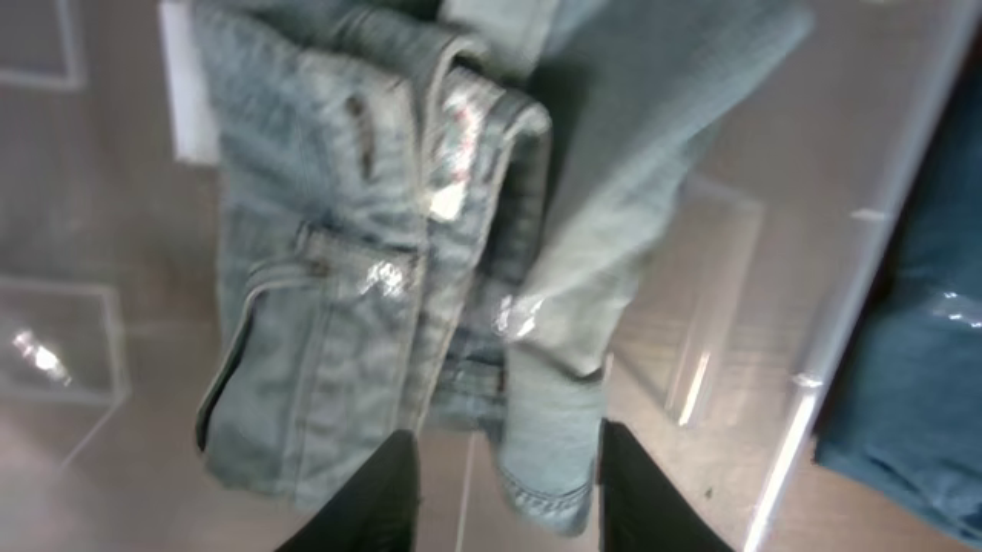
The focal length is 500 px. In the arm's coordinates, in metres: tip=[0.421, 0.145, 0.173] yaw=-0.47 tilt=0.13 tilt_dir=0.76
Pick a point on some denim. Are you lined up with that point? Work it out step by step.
Denim: at (901, 428)
Going straight down, the gripper lands at: (475, 279)
Error right in the picture ~ 0.240 m
Error up in the picture ~ -0.104 m
Picture right, in the arm's axes = (cos(yaw), sin(yaw)) = (cos(-0.47), sin(-0.47)) = (0.892, -0.453)
Picture up, in the arm's axes = (-sin(yaw), cos(yaw)) = (0.453, 0.892)
Move = error right * picture right + error up * picture up = 0.240 * (0.892, -0.453) + (-0.104) * (0.453, 0.892) = (0.167, -0.201) m
Target = tip + move = (0.421, 0.145) + (0.167, -0.201) = (0.588, -0.056) m
Distance to move = sqrt(0.167**2 + (-0.201)**2) = 0.261 m
Lined up (within 0.02 m)? 0.261 >= 0.02, so no
